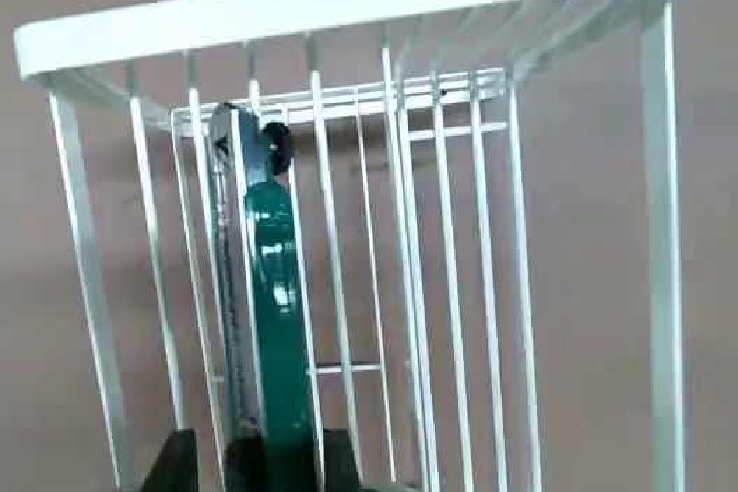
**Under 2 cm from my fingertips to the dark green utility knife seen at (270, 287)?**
no

